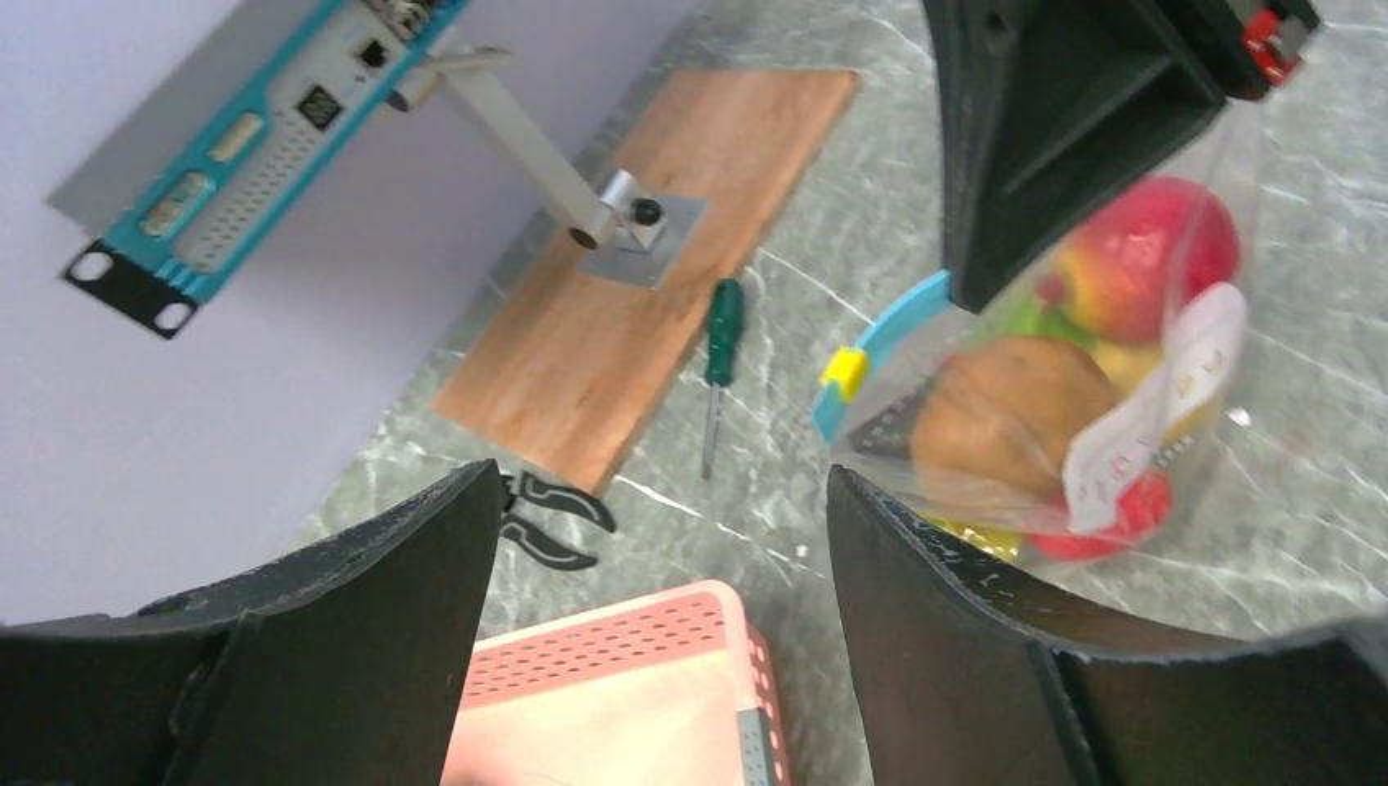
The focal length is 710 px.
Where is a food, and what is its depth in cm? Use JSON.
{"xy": [1164, 228], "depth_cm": 28.0}
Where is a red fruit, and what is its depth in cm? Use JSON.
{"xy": [1144, 503], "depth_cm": 29.6}
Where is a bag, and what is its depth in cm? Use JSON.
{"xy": [1028, 421], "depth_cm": 27.7}
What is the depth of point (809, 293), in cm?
53.3
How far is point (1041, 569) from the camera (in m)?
0.37
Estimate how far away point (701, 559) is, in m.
0.46
